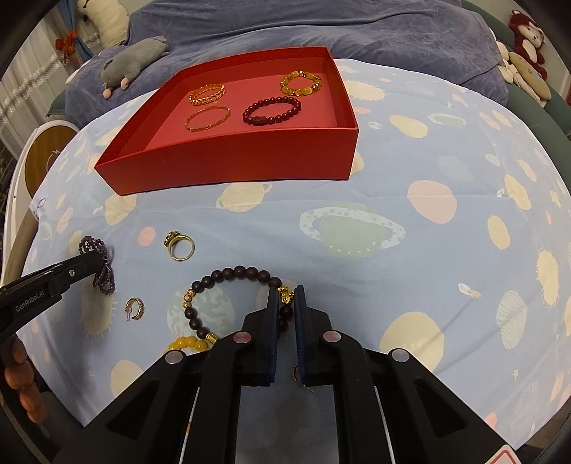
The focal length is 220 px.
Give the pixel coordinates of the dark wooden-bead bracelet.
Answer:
(228, 276)

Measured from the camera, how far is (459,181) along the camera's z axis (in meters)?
0.156

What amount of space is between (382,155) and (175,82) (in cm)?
32.7

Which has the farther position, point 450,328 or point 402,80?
point 402,80

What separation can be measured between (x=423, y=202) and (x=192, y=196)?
7.52 inches

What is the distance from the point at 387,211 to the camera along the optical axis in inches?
5.91

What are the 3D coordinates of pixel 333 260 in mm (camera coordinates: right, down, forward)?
(29, 13, 139)

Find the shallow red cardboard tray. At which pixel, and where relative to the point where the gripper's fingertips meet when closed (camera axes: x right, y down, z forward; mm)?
(228, 160), offset (-44, -95, 23)

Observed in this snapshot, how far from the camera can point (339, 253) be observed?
0.460ft

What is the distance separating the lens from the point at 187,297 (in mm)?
134

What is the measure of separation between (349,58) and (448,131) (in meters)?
0.629

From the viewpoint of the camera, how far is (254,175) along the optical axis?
0.549 feet

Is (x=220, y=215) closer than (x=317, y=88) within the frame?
Yes

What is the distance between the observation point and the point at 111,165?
0.482 ft

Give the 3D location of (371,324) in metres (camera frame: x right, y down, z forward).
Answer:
(0.050, 0.050, 0.118)

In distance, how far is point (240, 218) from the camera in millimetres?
160

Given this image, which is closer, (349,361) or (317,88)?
(349,361)

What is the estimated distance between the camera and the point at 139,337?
4.94 inches

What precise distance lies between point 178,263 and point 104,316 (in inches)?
3.64
